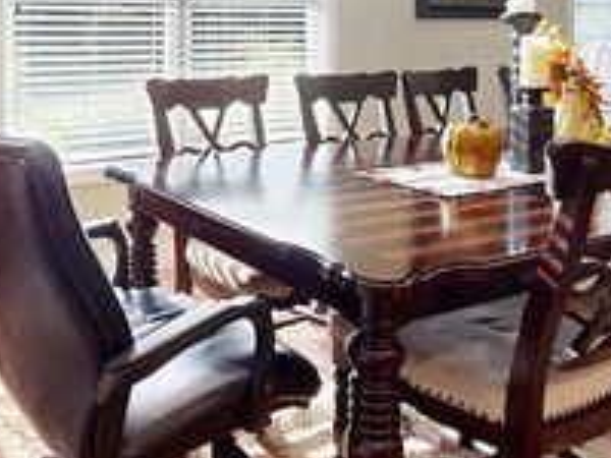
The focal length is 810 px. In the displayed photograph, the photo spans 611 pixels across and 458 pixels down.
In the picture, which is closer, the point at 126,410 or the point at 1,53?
the point at 126,410

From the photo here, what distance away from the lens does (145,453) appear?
1.53m

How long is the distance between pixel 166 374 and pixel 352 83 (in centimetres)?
189

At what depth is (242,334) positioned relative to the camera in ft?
6.46

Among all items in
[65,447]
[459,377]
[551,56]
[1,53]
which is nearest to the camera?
[65,447]

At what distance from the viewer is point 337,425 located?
7.47ft

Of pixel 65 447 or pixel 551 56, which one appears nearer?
pixel 65 447

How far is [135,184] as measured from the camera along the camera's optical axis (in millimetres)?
2259

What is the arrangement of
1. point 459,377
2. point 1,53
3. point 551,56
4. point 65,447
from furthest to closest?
point 1,53 → point 551,56 → point 459,377 → point 65,447

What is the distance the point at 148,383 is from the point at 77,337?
0.31 meters

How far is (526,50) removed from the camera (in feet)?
8.53

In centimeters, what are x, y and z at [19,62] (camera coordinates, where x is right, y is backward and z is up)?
(-126, -337, 73)

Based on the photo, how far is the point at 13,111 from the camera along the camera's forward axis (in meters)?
3.39

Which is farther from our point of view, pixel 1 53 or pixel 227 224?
pixel 1 53

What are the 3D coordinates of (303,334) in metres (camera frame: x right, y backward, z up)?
(-0.04, -3.37, -0.40)

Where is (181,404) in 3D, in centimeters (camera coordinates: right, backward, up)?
(-25, -161, -33)

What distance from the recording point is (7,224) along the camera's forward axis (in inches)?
53.5

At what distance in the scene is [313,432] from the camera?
102 inches

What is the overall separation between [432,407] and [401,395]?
0.32 feet

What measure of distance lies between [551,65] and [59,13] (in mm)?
2093

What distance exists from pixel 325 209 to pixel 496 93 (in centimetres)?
382

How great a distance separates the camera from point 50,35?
11.3 feet

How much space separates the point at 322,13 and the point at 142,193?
8.33 ft
